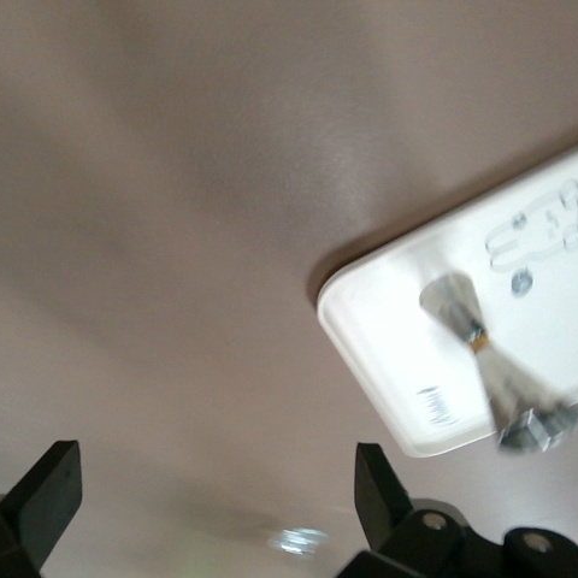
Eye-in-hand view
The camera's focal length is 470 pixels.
- The silver double-cone jigger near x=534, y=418 — how far ahead of the fingertips along the approach axis?
A. 9.7 centimetres B. 17.3 centimetres C. 30.8 centimetres D. 54.8 centimetres
- A. 9.7 centimetres
- Give me the side offset to the silver double-cone jigger, measured from the fingertips.
A. right by 17.3 centimetres B. left by 17.3 centimetres
- A. right by 17.3 centimetres
